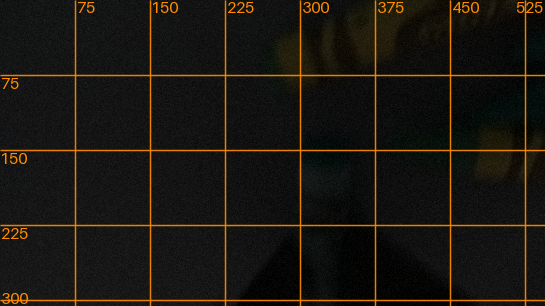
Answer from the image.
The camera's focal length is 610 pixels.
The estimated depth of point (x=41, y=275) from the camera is 121 millimetres.
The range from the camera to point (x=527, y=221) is 103 millimetres.
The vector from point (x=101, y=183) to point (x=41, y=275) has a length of 27 millimetres.
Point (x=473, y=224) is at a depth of 105 millimetres.
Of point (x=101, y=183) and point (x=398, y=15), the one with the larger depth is point (x=101, y=183).
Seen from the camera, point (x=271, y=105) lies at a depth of 101 millimetres.
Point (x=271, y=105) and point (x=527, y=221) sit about 47 millimetres from each other.
